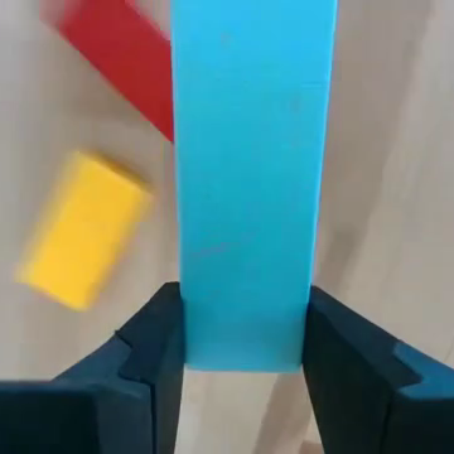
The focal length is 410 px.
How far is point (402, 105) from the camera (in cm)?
15.6
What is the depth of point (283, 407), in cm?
18.5
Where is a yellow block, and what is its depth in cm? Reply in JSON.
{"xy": [101, 199], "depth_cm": 17.1}
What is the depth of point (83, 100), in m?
0.179
